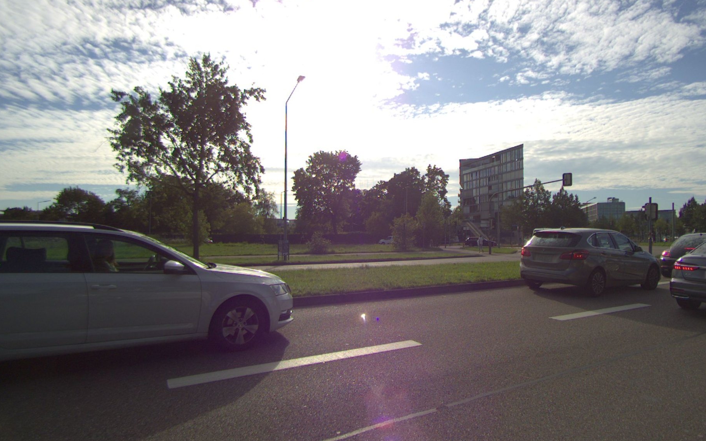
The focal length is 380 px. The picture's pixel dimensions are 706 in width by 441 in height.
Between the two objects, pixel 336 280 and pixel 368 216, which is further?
pixel 368 216

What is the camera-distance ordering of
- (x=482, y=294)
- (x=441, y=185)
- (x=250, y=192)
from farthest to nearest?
1. (x=441, y=185)
2. (x=250, y=192)
3. (x=482, y=294)

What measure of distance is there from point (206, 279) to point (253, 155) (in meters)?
17.8

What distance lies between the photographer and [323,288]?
8021 millimetres

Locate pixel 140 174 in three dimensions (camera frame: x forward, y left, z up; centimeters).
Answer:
(2082, 1140, 237)

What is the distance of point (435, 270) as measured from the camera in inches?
440

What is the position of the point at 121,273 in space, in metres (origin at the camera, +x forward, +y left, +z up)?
(4.08, 2.45, -0.54)

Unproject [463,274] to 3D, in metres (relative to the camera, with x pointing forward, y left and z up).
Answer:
(10.46, -3.04, -1.42)

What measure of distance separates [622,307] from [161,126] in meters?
20.0

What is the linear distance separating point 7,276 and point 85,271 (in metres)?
0.59

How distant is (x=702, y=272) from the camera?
6.66m

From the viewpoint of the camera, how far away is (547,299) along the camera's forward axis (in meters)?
8.17

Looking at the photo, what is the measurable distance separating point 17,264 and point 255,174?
1929cm

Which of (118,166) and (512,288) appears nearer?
(512,288)

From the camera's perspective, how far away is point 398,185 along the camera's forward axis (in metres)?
78.5

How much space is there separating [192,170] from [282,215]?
223 inches

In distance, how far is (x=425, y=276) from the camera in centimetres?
959

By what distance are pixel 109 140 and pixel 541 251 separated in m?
20.8

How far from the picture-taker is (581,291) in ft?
29.3

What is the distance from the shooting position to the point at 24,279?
3.65m

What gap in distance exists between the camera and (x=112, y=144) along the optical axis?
20.1m

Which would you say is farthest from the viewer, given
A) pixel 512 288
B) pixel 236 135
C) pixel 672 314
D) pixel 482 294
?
pixel 236 135
